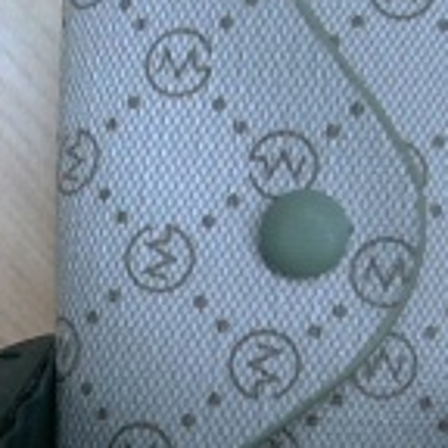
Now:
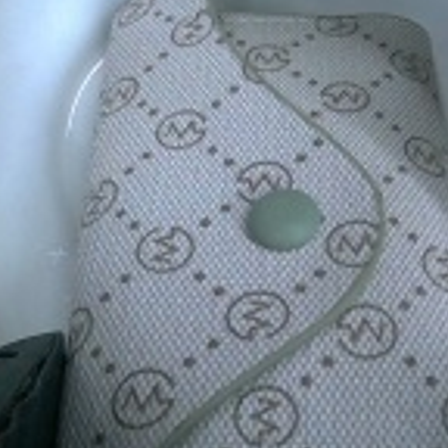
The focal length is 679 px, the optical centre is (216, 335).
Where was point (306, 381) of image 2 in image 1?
moved
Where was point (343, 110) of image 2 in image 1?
moved
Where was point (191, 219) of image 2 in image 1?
moved
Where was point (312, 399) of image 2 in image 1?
moved
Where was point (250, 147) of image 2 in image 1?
moved
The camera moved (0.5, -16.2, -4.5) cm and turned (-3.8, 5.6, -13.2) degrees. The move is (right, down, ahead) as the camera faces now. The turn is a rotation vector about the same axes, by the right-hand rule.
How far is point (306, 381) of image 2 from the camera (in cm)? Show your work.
Match in image 1: it moved, so can't triangulate
Depth ≈ 8.6 cm
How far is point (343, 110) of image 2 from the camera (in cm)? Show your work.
Match in image 1: it moved, so can't triangulate
Depth ≈ 10.6 cm
